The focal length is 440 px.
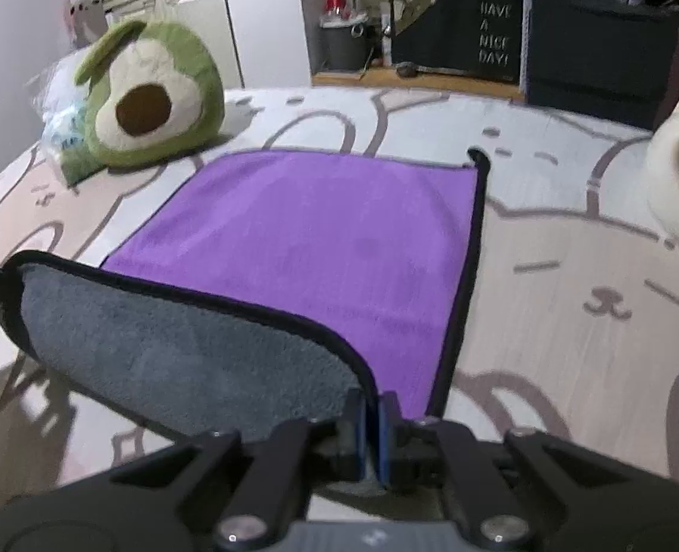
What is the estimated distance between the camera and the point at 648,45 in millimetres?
768

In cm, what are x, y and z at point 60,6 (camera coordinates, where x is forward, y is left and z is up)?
(84.0, 75.5, 72.0)

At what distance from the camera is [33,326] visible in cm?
23.9

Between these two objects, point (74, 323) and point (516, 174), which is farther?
point (516, 174)

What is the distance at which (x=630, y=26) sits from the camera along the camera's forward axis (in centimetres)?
75.8

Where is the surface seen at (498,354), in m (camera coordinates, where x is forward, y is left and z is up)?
(0.242, -0.092, -0.045)

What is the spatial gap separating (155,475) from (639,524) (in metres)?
0.082

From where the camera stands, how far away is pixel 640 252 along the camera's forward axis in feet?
0.940

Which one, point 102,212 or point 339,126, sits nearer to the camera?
point 102,212

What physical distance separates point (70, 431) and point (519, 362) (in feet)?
0.927

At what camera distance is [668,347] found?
0.222 meters

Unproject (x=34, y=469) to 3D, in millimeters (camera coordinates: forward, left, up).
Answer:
(216, 200, -120)

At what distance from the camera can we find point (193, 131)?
1.521 feet

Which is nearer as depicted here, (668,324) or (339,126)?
(668,324)

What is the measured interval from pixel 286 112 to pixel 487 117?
9.59 inches

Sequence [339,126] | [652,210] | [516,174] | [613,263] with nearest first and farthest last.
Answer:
[613,263], [652,210], [516,174], [339,126]

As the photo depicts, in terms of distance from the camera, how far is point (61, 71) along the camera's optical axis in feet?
1.474

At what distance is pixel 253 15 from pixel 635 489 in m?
2.386

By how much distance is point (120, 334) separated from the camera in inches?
8.24

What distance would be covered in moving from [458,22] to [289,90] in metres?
1.551

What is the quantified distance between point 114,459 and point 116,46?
17.63 inches

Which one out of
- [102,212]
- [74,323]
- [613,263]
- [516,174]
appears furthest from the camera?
[102,212]

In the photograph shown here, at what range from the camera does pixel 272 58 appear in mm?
2106
